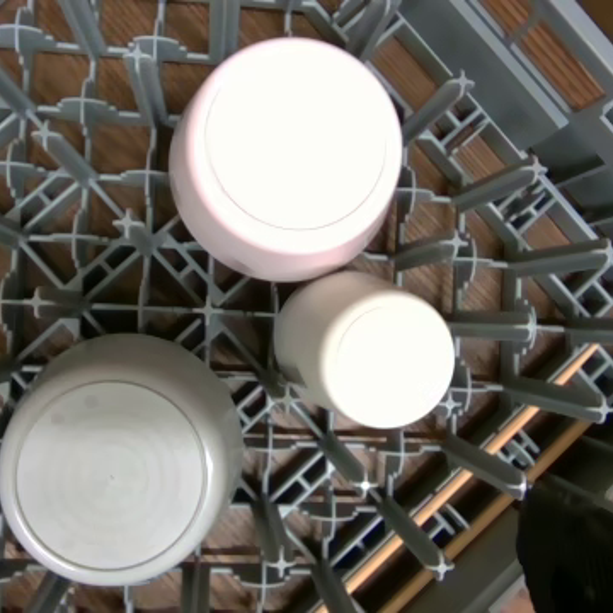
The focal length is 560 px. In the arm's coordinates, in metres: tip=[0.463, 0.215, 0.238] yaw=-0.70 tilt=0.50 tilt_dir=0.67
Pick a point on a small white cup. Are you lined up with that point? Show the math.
Small white cup: pixel (363, 339)
Spot straight below the gripper: (215, 389)
Offset right in the image ≈ 0.057 m
Offset up in the image ≈ 0.025 m
Image right, in the arm's axes = (cos(yaw), sin(yaw)) = (cos(-0.70), sin(-0.70)) = (0.765, -0.644)
Image up, in the arm's axes = (-sin(yaw), cos(yaw)) = (0.644, 0.765)
Move = offset right · image right + offset up · image up = 0.057 · (0.765, -0.644) + 0.025 · (0.644, 0.765) = (0.060, -0.018) m
Target = tip + move = (0.463, 0.215) + (0.060, -0.018) = (0.523, 0.197) m
Distance to move = √(0.060² + (-0.018)²) = 0.063 m
Lined up (within 0.02 m)? 0.063 ≥ 0.02, so no
